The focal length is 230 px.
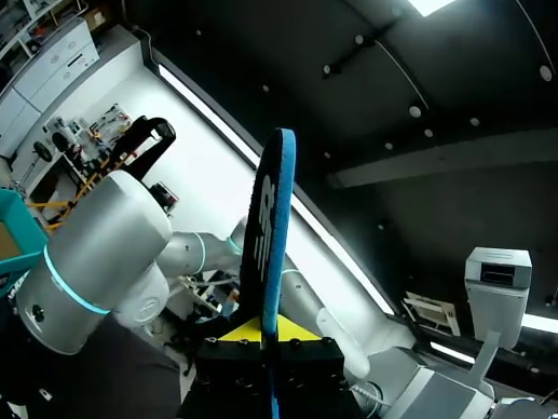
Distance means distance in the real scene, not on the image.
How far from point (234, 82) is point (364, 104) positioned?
6.046 feet

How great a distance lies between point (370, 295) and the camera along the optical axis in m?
4.113

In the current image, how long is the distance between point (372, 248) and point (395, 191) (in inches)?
47.52

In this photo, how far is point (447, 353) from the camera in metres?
2.650

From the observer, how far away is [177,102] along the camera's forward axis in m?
2.984

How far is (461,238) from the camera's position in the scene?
2.240 meters

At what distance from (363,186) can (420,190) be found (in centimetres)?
100.4

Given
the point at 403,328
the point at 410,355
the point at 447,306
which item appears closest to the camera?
the point at 410,355

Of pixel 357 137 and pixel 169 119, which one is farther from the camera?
pixel 169 119

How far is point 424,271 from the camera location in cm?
331.7

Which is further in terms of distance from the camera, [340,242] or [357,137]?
[340,242]

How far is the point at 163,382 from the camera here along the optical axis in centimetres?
56.6

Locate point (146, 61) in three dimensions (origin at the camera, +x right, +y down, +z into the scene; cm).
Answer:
(-212.9, -251.3, 269.4)

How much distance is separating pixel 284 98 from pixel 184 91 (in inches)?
56.42

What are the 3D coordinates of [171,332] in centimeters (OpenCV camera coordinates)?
(-146.8, 163.8, 252.0)

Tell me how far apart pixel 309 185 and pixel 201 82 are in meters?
2.164

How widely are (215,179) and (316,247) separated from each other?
6.360 feet

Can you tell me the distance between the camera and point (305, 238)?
142.98 inches

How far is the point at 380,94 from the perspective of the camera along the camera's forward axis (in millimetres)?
1925

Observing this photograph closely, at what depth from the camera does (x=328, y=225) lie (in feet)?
11.049

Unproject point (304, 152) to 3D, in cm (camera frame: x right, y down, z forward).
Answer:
(38.0, -83.3, 326.7)

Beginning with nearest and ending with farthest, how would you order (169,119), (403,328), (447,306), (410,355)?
1. (410,355)
2. (447,306)
3. (169,119)
4. (403,328)
